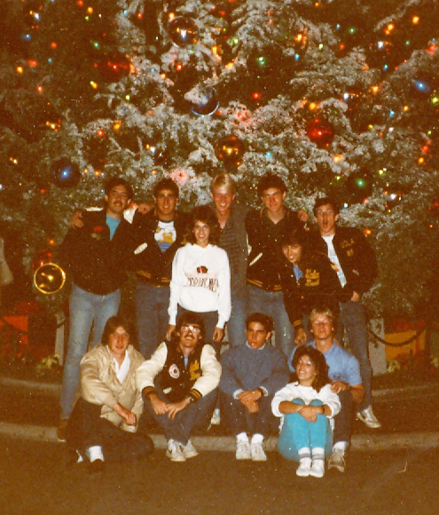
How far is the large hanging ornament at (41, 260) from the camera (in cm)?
821.9
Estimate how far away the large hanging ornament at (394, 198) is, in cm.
857.0
